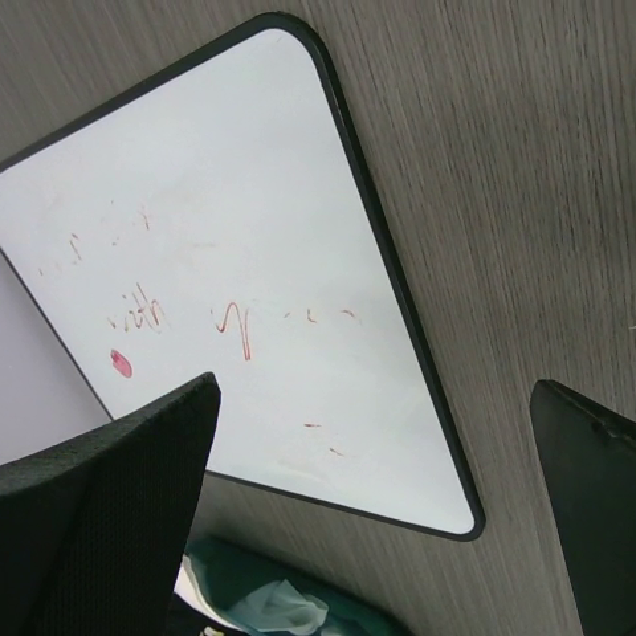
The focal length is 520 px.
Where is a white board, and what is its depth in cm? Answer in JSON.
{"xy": [186, 232], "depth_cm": 30.5}
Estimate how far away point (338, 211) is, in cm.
23.7
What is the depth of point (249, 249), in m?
0.28
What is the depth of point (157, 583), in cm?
10.7
